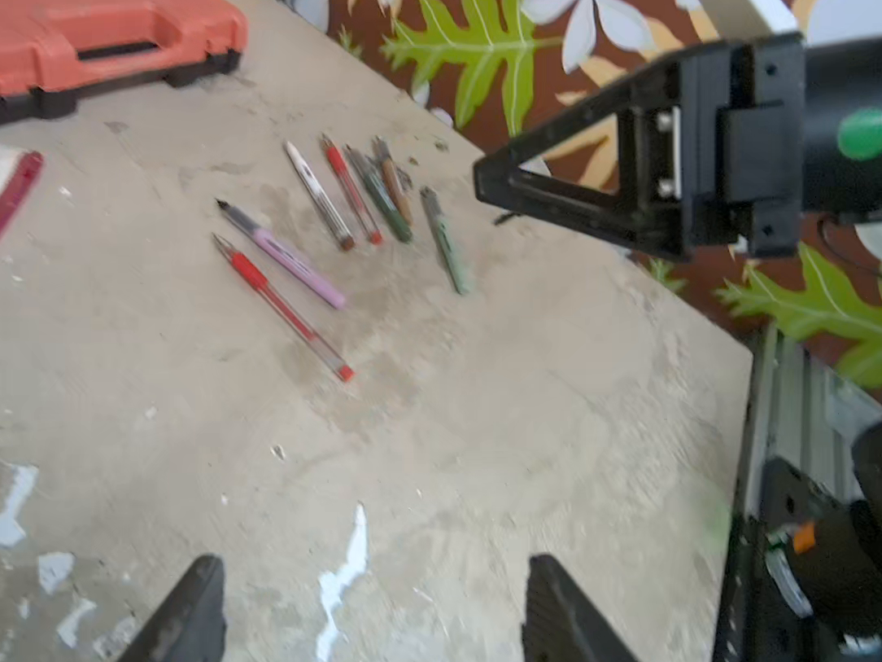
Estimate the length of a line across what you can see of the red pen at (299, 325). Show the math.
Physical span ≈ 13.8 cm
Opposite edges: (214, 234), (349, 379)
Span in the image = √((349 - 214)² + (379 - 234)²) = 198 px
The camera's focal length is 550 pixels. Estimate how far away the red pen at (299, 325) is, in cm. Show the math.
Depth = focal length · physical span / span in the image = 550 · 13.8 / 198 = 38.3 cm
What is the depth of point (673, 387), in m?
0.463
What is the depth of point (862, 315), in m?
0.537
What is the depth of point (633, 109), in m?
0.193
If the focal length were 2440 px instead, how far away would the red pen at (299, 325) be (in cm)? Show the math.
Depth = focal length · physical span / span in the image = 2440 · 13.8 / 198 = 170.1 cm
